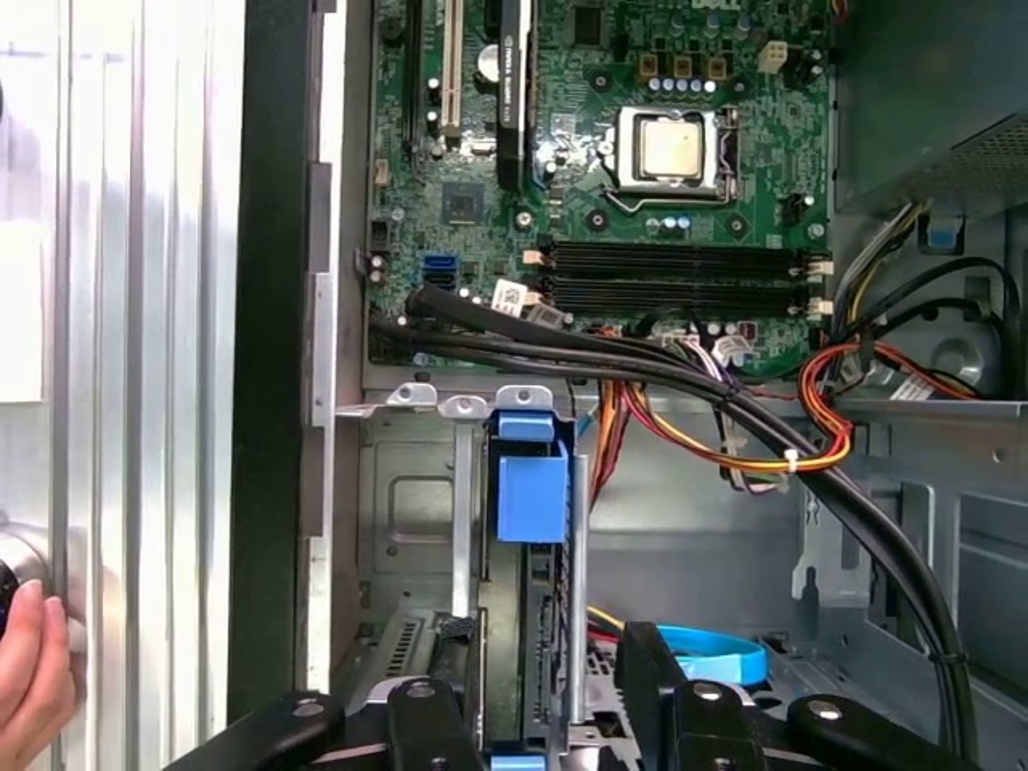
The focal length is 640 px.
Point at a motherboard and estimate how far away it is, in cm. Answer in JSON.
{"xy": [590, 164], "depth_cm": 33.7}
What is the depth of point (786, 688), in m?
0.299
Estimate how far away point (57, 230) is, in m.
0.343
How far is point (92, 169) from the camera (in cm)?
34.4
